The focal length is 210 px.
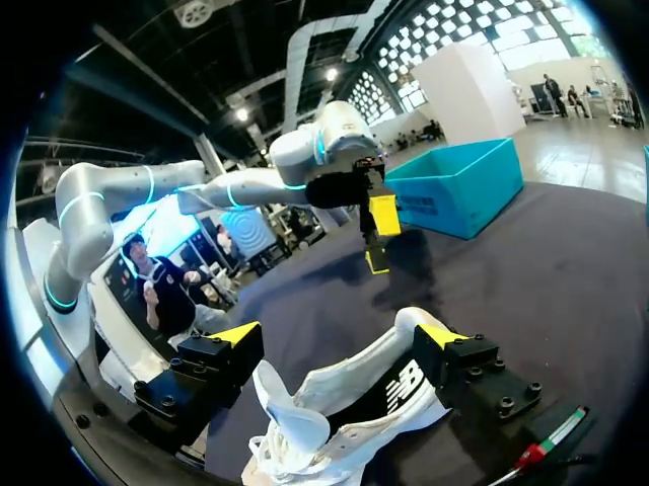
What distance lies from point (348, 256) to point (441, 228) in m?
0.28

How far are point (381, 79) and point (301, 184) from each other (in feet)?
25.17

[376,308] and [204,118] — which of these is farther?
[204,118]

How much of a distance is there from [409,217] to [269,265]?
11.446ft

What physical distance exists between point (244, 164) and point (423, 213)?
26.059 feet

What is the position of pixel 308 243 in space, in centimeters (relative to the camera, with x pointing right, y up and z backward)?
(-50.9, 9.3, -361.1)

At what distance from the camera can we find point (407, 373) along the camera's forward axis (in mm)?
181

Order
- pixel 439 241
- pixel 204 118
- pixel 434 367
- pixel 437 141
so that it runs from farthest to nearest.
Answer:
pixel 437 141 > pixel 204 118 > pixel 439 241 > pixel 434 367

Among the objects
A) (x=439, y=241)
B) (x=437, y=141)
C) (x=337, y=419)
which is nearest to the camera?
(x=337, y=419)

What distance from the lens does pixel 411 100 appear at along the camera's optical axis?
208.04 inches

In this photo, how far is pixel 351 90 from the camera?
6476 mm

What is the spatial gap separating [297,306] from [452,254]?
0.38 m

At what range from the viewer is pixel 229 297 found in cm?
330.2

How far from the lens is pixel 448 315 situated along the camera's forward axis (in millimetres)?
267

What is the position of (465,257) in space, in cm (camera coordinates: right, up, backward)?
(23.4, -1.6, -34.4)

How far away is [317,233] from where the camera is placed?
12.171 ft

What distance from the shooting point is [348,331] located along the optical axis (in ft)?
1.14

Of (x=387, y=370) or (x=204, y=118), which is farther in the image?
(x=204, y=118)

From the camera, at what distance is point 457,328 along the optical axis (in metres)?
0.24

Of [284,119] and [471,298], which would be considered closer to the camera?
[471,298]

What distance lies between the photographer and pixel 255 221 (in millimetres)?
3110

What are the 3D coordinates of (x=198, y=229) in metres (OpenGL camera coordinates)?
(-1.305, 0.183, -1.672)

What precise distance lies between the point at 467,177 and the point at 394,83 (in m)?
7.32
